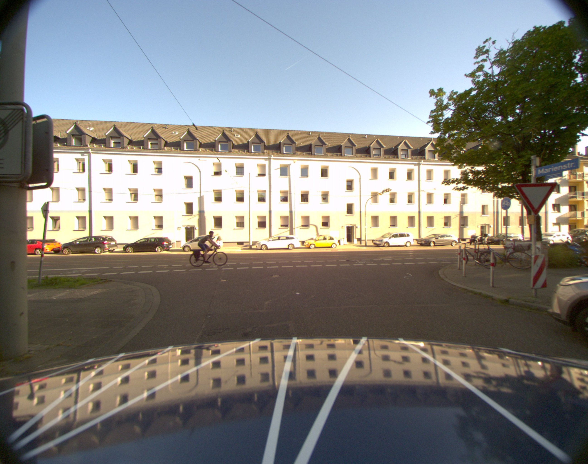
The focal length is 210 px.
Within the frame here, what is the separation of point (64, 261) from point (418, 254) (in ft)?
79.2

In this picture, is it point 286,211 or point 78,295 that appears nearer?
point 78,295

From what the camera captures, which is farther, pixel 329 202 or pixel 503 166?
pixel 329 202

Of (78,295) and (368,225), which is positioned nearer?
(78,295)

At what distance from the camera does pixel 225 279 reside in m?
7.75

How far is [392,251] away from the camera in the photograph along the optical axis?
1797 centimetres

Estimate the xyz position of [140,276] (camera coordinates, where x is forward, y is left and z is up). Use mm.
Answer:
(8674, 6515, -1761)

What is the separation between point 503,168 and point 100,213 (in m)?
32.8

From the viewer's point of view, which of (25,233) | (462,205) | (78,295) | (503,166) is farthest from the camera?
(462,205)

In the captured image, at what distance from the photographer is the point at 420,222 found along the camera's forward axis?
2695cm

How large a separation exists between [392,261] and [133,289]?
40.7ft

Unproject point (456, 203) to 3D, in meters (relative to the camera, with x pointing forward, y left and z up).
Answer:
(27.54, -21.46, 4.16)

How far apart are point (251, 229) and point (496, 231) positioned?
32.9m

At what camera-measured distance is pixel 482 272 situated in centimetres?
815

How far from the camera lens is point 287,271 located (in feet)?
30.1

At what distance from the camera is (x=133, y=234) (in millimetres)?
22720

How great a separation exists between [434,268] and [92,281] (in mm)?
14458

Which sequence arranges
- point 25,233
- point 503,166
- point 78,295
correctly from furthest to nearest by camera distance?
point 25,233 → point 503,166 → point 78,295

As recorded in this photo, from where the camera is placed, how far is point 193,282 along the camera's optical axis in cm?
730

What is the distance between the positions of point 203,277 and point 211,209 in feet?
56.5

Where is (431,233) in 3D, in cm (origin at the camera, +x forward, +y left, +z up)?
(2712, -1789, 6)

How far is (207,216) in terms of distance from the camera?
2364 centimetres

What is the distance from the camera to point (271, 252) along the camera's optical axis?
729 inches
